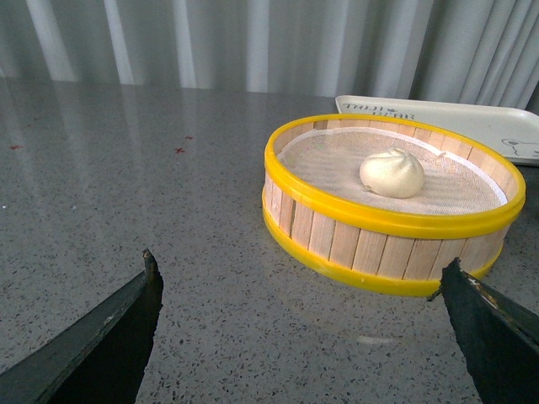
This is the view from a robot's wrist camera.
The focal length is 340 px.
Operator: The cream-white bun seen at column 392, row 172, left of the hand or right of it?
Robot: right
Operator: Relative to the hand, does the round yellow-rimmed wooden-slat steamer basket seen at column 373, row 248 fall on the left or right?
Robot: right
Operator: how far do I still have to push forward to be even with the cream-white bun seen at column 392, row 172
Report lengths in millimeters. Roughly is fine. Number only.
Robot: 192
Operator: Give the along-axis distance from the fingertip plane to the round yellow-rimmed wooden-slat steamer basket seen at column 373, row 248. Report lengths in millimeters. Roughly is fine. Number only.
Robot: 105
